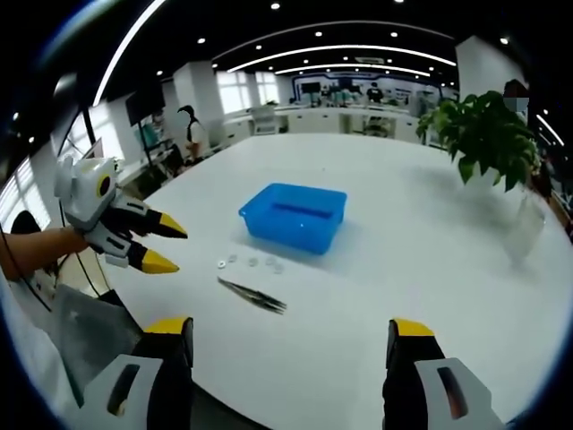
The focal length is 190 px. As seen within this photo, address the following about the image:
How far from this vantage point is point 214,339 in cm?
20.5

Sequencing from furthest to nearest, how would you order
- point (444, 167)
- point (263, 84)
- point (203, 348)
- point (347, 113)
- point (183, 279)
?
point (263, 84) > point (347, 113) > point (444, 167) > point (183, 279) > point (203, 348)

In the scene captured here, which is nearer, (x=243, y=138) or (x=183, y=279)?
(x=183, y=279)

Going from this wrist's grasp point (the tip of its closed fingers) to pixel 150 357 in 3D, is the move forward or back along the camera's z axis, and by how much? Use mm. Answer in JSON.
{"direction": "back", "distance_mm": 74}

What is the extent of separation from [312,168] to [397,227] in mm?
344

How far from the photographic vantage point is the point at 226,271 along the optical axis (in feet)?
0.97

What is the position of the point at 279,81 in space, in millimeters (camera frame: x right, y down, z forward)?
(-303, -4930, 4856)

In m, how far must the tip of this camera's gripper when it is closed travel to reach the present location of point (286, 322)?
0.11

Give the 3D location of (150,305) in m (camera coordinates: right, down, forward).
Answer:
(-0.242, 0.130, 0.249)

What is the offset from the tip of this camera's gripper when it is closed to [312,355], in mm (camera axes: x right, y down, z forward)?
(22, 80, 56)

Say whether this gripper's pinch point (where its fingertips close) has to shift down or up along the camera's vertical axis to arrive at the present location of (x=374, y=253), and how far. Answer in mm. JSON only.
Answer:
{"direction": "up", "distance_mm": 26}

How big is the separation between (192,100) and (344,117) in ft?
10.30

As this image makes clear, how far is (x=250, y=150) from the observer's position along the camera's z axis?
2.848ft

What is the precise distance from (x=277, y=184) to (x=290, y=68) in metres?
6.45

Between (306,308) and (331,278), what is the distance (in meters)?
0.06

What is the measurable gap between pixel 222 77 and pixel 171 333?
19.499 feet

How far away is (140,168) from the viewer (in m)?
1.50

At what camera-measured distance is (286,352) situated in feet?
0.62

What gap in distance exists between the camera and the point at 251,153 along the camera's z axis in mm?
816

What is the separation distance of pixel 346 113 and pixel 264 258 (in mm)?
2798

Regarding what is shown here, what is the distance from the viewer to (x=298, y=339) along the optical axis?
199 mm

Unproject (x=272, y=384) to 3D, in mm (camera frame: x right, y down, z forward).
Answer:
(-18, 169, 157)

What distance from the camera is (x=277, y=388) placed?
0.504 ft

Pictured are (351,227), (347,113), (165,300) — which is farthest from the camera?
(347,113)

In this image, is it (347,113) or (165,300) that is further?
(347,113)

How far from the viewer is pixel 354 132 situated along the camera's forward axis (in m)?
3.49

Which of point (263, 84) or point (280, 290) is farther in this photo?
point (263, 84)
